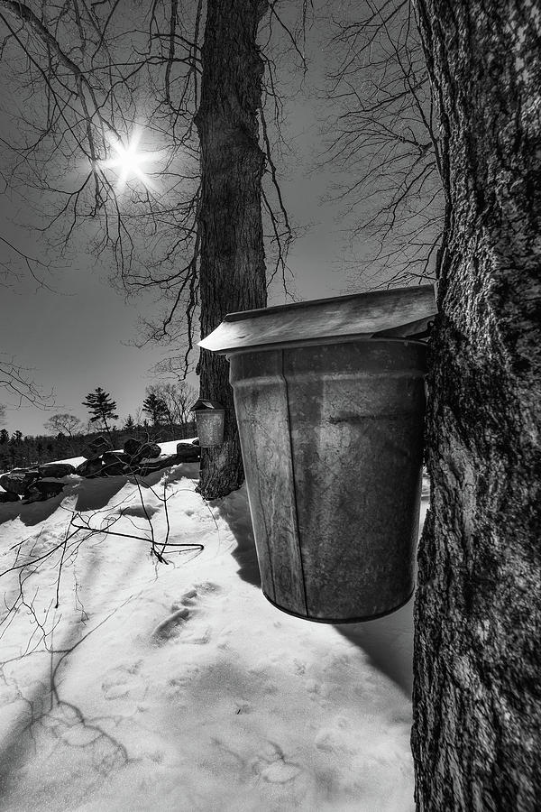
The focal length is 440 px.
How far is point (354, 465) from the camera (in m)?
0.48
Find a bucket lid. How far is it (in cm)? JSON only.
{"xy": [327, 319], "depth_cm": 44.1}
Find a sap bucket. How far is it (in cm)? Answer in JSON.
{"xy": [334, 446], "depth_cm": 48.3}
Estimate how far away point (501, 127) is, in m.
0.33
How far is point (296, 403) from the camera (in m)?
0.49
